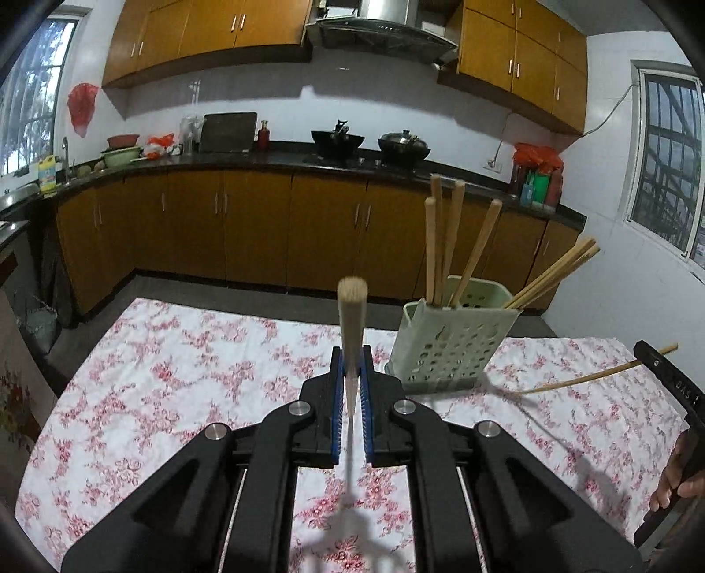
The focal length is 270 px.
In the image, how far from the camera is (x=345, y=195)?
1.324 metres

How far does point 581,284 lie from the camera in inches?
55.10

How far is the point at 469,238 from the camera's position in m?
1.454

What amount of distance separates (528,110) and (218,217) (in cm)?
219.5

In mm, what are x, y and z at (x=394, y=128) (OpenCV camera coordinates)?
(297, -1088, 1639)

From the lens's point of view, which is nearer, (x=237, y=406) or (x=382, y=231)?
(x=237, y=406)

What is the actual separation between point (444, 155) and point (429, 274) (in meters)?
1.878

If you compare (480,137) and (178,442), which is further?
(480,137)

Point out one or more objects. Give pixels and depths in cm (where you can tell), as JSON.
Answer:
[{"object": "wok", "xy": [337, 142], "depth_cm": 133.8}, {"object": "wooden chopstick", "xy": [351, 318]}, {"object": "lidded pot", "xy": [403, 144], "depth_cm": 135.9}, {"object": "pale green perforated utensil holder", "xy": [445, 348], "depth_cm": 29.2}, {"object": "floral tablecloth", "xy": [176, 379], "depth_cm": 28.1}, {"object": "grey floor before brown cabinets", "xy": [253, 299], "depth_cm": 153.4}]

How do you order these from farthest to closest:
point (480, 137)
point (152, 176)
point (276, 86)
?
point (480, 137), point (276, 86), point (152, 176)

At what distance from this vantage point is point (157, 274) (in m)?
1.546

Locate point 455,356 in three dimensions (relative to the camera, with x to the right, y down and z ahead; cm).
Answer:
(12.5, 8.4, 30.3)

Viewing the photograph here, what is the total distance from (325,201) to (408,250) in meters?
0.527

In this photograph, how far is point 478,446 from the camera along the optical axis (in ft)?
0.202

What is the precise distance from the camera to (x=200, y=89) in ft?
4.567

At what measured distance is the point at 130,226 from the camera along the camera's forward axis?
1319 millimetres

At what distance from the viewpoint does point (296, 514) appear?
179 mm

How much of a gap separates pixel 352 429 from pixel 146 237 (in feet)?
5.852
